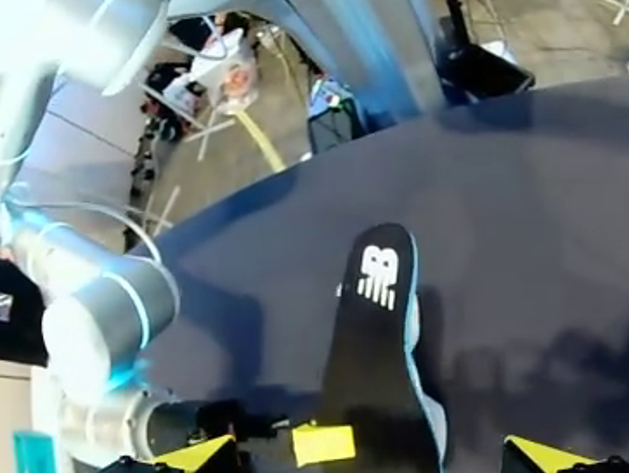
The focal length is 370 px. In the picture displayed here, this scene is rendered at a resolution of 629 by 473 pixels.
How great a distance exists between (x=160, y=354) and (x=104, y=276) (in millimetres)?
436

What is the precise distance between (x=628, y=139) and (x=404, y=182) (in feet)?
1.254

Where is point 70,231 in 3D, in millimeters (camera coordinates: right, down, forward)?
(-357, -26, 450)

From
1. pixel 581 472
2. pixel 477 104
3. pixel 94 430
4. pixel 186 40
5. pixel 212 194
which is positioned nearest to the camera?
pixel 581 472

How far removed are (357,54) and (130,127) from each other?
2349mm

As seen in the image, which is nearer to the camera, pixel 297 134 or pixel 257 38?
pixel 297 134

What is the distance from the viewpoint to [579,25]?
128.8cm

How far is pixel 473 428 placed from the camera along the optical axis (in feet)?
1.299

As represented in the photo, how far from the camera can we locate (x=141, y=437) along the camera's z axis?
0.270 metres

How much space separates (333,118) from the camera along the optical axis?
1336mm

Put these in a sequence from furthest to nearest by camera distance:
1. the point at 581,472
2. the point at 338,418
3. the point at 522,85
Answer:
the point at 522,85
the point at 338,418
the point at 581,472

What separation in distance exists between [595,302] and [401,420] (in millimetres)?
354

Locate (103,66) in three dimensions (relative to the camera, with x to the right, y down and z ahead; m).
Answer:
(-0.238, -0.197, 0.327)

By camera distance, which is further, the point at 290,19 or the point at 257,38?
the point at 257,38

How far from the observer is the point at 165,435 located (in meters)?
0.261

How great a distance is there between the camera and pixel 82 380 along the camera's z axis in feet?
1.022

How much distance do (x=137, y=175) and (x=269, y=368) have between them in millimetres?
2392

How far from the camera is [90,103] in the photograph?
7.093ft

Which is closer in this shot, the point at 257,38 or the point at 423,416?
the point at 423,416

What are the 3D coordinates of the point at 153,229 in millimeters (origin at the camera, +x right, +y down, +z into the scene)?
(-1061, -82, 2257)

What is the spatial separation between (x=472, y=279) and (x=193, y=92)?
252.5cm

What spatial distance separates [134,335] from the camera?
361mm

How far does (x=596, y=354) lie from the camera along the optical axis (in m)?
0.347
